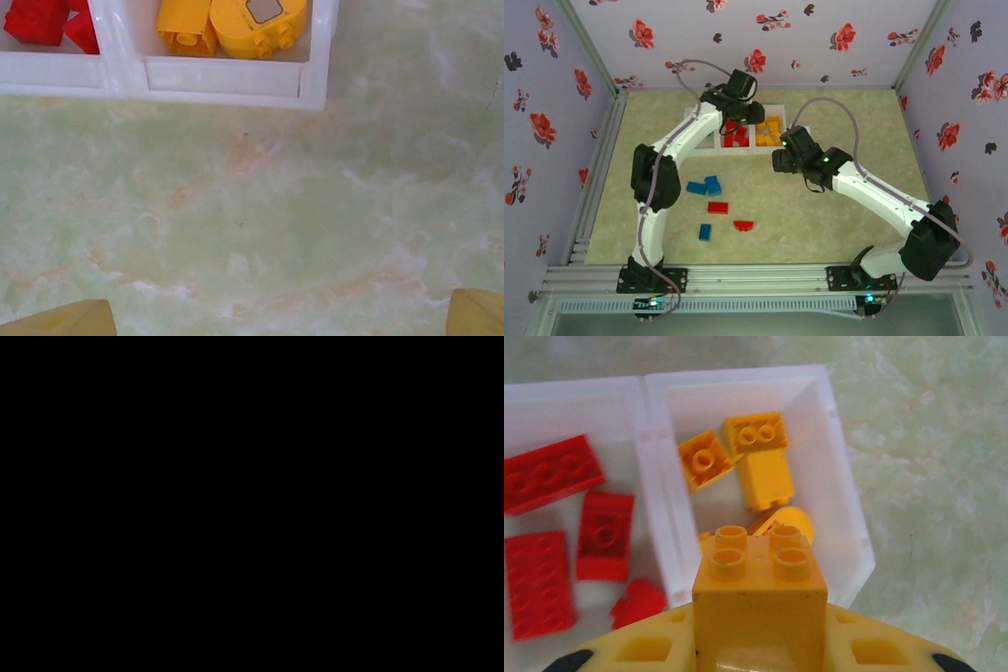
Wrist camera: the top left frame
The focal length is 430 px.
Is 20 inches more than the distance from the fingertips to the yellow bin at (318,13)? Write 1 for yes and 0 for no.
1

